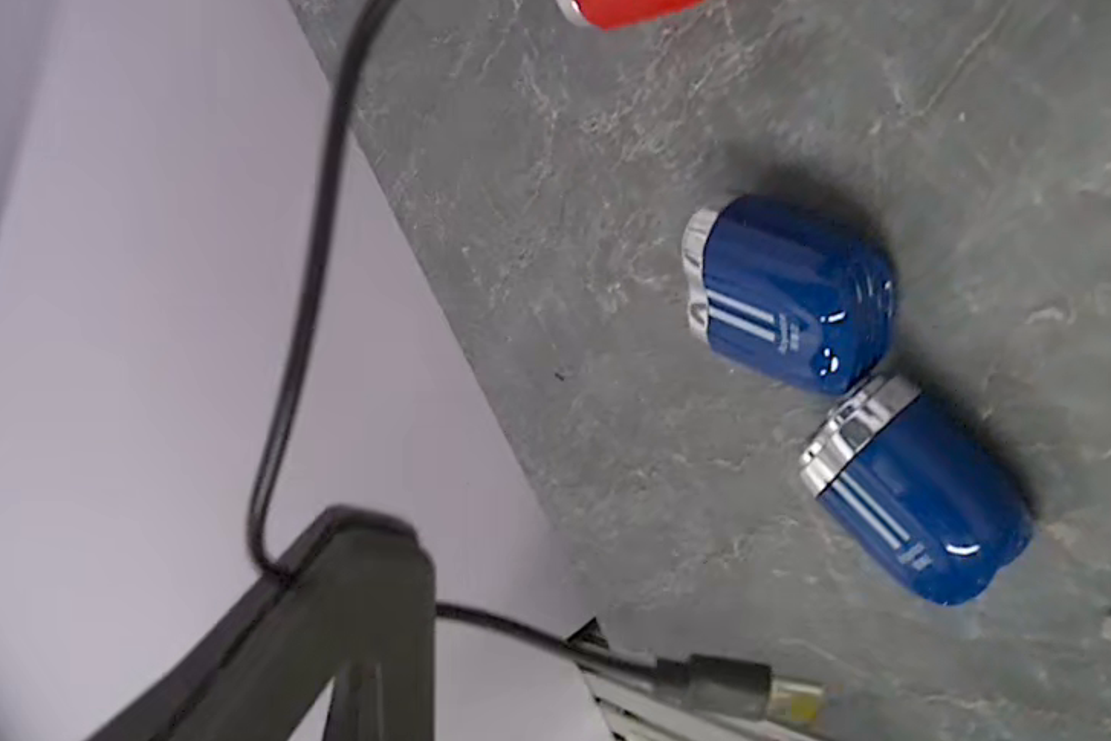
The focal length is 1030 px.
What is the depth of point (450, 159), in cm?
53.0
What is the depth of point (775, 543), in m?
0.455
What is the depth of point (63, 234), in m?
0.620
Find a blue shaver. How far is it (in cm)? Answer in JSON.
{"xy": [795, 289], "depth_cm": 32.4}
